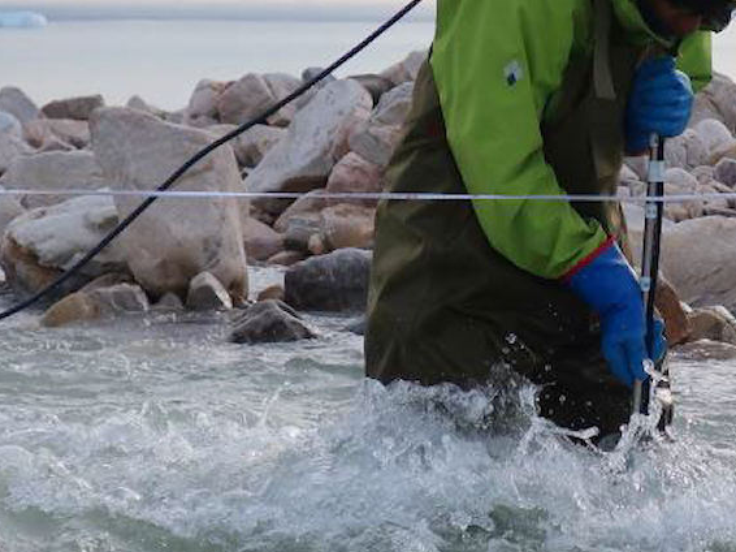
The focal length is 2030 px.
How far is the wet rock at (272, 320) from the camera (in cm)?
763.7
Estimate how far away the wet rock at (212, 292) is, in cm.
839.1
